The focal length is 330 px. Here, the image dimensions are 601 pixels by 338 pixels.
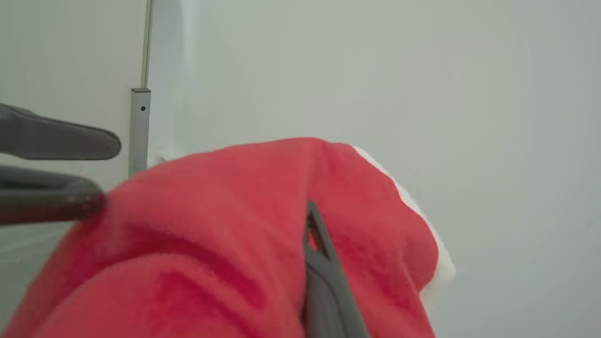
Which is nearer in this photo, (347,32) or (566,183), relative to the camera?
(566,183)

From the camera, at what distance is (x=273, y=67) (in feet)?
1.917

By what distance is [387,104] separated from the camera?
1.597 ft

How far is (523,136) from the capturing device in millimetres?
400

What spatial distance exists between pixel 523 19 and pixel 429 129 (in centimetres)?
16.3

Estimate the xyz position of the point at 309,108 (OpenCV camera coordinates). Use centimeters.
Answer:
(1.4, -10.3, 55.7)

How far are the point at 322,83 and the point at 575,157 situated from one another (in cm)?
35.4

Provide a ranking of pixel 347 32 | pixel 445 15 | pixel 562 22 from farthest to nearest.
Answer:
pixel 347 32, pixel 445 15, pixel 562 22

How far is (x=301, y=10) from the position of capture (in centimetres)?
53.7

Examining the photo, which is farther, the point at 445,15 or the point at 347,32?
the point at 347,32

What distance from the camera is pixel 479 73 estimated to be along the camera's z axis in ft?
1.362

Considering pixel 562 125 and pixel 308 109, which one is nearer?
pixel 562 125

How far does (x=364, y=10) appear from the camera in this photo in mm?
483

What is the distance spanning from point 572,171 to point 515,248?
0.394 ft

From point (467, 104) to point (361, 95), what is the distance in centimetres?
14.9

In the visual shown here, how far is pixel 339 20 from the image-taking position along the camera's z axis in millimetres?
506

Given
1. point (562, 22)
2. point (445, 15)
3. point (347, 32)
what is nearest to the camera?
point (562, 22)

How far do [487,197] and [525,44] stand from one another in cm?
19.2

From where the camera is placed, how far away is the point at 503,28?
1.293 ft

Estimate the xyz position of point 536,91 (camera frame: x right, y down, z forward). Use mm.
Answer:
(280, -92, 385)

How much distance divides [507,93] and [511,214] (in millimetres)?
157

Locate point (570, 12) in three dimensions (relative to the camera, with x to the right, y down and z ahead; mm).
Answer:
(298, -174, 356)

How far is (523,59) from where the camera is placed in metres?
0.388
